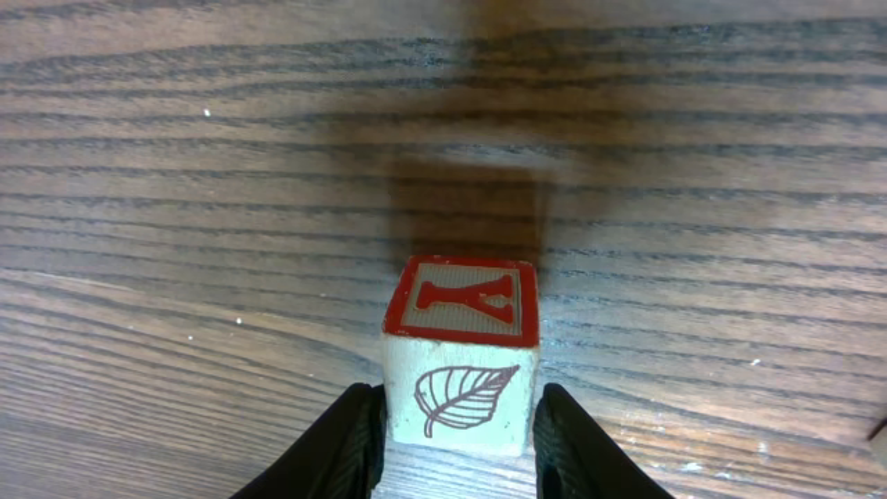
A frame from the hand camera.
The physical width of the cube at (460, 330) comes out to 1.1 in.
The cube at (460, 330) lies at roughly 3.3 in from the camera.
